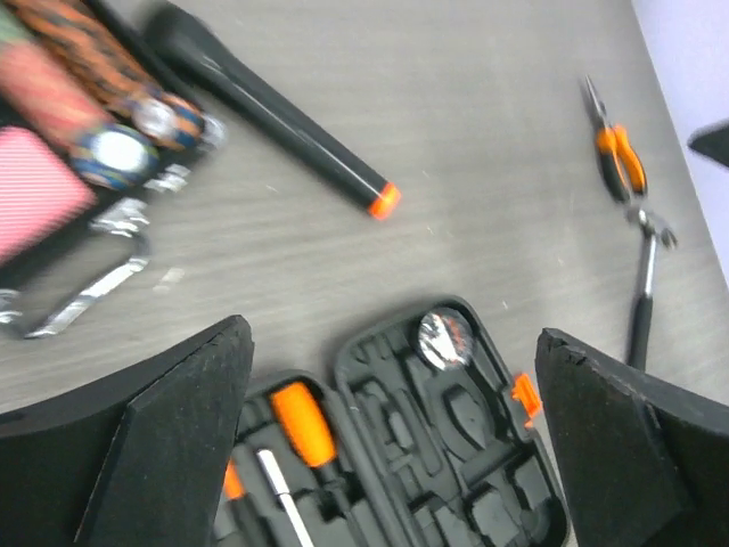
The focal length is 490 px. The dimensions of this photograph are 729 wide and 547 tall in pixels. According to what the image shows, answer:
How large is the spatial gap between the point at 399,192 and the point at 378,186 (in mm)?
47

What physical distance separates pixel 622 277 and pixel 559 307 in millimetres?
108

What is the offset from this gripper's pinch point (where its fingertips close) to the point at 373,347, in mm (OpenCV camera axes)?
(-1, 44, 275)

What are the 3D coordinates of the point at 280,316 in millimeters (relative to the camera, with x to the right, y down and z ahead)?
(-68, 35, 411)

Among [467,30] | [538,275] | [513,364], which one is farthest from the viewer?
[467,30]

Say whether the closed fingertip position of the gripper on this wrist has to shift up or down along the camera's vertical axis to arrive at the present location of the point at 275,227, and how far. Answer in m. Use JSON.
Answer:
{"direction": "up", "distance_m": 0.058}

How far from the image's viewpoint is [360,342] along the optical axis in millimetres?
417

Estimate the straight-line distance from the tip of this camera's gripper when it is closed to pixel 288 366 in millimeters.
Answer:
270

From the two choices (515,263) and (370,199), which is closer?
(370,199)

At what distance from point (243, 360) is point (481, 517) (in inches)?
13.63

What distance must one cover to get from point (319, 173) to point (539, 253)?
0.25 m

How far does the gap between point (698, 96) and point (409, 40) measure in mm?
444

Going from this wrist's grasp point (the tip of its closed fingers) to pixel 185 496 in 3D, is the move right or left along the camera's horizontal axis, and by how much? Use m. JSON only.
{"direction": "left", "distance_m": 0.045}

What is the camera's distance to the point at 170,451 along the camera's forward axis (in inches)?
3.83

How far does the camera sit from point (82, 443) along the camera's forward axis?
2.82 inches

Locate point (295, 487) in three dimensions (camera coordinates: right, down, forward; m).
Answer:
(-0.050, 0.157, 0.366)

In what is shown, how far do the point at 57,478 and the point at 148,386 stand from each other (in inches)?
1.12

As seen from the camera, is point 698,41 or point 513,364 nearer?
point 513,364

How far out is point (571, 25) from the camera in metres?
0.62

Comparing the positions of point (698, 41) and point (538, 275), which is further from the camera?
point (698, 41)

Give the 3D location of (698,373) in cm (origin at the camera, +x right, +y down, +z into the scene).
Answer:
(41.2, 12.3, 57.1)

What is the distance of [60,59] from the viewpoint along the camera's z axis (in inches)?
14.29

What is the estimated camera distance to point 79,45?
1.194 ft

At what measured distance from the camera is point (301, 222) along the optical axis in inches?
17.12

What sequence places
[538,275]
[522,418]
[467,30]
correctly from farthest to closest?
[467,30]
[538,275]
[522,418]

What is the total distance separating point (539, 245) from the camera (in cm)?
52.4

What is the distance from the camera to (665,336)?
563mm
